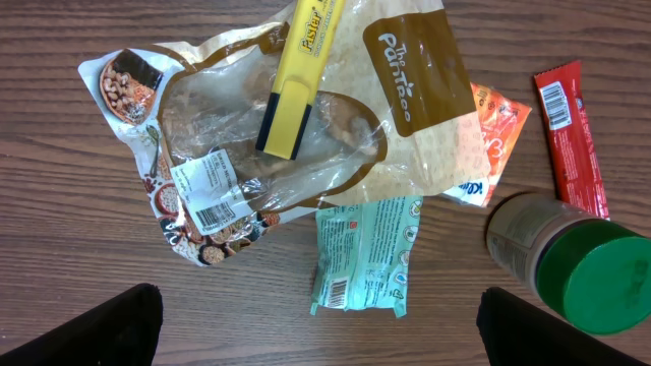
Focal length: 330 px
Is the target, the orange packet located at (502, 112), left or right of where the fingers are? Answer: The lateral correction needed for the orange packet located at (502, 112) is to the right.
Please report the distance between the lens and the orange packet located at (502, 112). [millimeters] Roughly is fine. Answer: The camera sees the orange packet located at (502, 112) at a depth of 216 mm.
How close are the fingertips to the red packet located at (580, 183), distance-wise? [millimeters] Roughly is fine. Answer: Distance from the claw tips to the red packet located at (580, 183) is estimated at 251 mm.
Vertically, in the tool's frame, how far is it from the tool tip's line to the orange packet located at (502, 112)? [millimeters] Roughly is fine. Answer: Measured in the wrist cam image, the orange packet located at (502, 112)'s vertical distance from the end effector's aim line is 23 mm up.
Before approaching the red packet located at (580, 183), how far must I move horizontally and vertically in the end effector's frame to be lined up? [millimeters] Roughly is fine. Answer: The in-plane displacement from the gripper axis to the red packet located at (580, 183) amounts to 195 mm right and 33 mm down.
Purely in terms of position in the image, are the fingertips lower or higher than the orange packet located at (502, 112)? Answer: In the image, the fingertips appear lower than the orange packet located at (502, 112).
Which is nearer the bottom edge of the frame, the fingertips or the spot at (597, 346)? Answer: The spot at (597, 346) is closer to the bottom edge than the fingertips.
